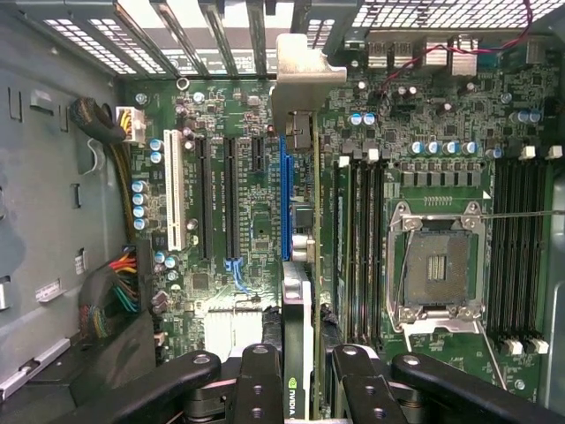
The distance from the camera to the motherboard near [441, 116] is 25.8 cm.
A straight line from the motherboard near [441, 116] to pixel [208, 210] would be 18.8 cm long.
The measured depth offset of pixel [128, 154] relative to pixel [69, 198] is 5.8 cm.
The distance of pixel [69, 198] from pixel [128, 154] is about 6.8 cm.
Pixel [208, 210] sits 26.0 cm from the camera.
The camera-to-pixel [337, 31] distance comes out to 17.4 cm.
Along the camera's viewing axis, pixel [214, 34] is 17.8 cm out.
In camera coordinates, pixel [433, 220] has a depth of 26.5 cm.
